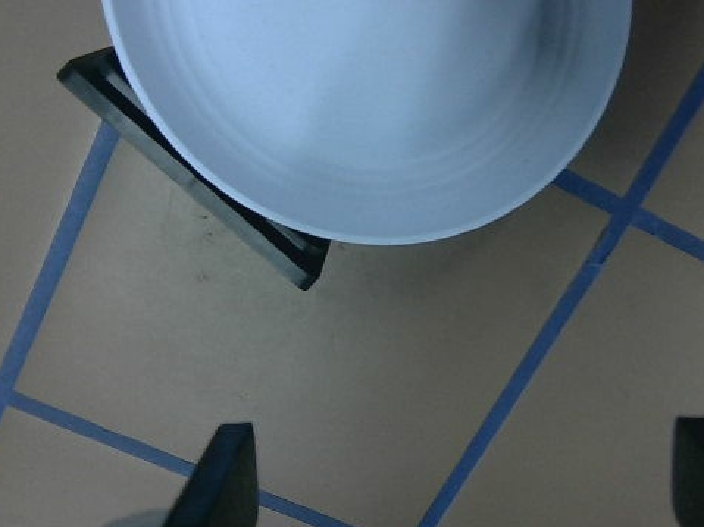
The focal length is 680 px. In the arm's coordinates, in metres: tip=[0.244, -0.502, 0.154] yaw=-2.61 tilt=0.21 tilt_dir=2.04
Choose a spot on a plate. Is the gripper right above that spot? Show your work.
Plate: at (371, 27)
Going straight down, the gripper lands at: (441, 240)
Error right in the picture ~ -0.028 m
Error up in the picture ~ 0.080 m
Picture right, in the arm's axes = (cos(yaw), sin(yaw)) = (cos(-2.61), sin(-2.61)) = (-0.862, -0.507)
Picture up, in the arm's axes = (-sin(yaw), cos(yaw)) = (0.507, -0.862)
Move = error right * picture right + error up * picture up = -0.028 * (-0.862, -0.507) + 0.080 * (0.507, -0.862) = (0.065, -0.055) m
Goal = tip + move = (0.244, -0.502) + (0.065, -0.055) = (0.309, -0.557) m
Length of the move = sqrt(0.065**2 + (-0.055)**2) = 0.085 m
Lined up (within 0.02 m)? 0.085 >= 0.02, so no
